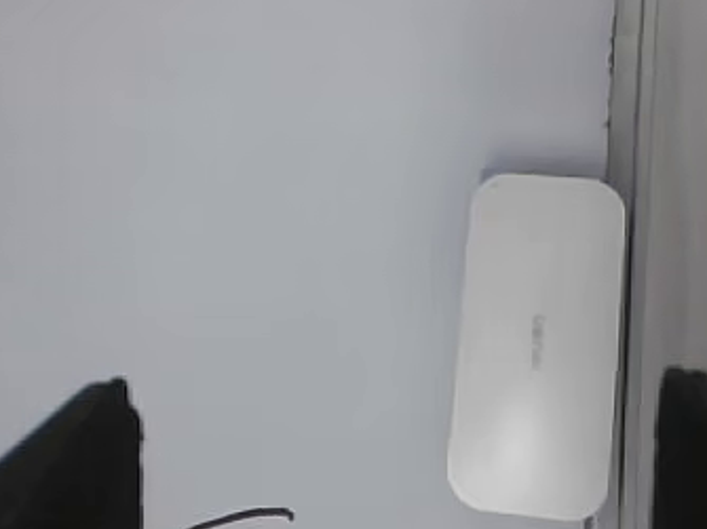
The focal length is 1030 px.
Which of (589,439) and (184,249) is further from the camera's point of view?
(184,249)

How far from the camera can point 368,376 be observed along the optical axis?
1.372 feet

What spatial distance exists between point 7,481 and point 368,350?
0.33 meters

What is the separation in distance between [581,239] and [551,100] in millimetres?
58

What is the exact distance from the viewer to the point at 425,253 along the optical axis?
1.374ft

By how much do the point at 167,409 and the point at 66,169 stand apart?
0.11m

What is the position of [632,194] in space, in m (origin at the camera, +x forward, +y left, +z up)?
(0.409, -0.111, 0.028)

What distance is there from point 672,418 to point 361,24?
34.3 cm

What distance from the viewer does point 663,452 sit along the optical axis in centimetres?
11.5

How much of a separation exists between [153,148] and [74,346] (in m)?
0.09

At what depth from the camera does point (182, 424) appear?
43.0 cm

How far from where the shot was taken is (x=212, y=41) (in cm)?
44.3

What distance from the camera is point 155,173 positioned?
443 mm

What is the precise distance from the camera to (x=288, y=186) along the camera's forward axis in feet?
1.42

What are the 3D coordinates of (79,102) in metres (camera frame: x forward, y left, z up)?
(0.452, 0.118, 0.070)

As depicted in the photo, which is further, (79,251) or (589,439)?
(79,251)

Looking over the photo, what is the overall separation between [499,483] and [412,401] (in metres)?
0.05

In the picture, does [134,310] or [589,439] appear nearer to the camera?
[589,439]

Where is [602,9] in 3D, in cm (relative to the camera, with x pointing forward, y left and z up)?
(41.4, -10.1, 10.4)

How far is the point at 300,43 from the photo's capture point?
0.44 m

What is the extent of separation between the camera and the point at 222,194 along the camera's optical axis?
1.432 ft
